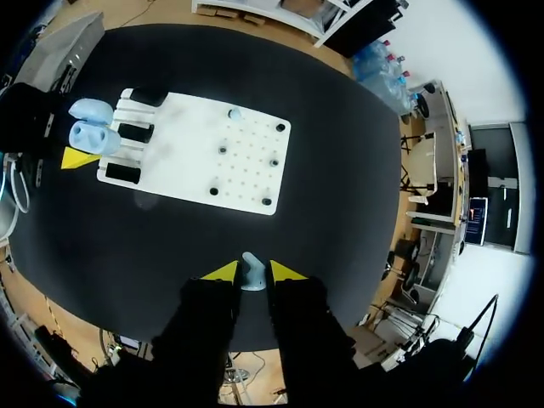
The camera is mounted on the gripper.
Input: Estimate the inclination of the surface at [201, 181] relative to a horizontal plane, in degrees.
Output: 1 deg
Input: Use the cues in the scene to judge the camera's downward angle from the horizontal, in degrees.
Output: 68 deg
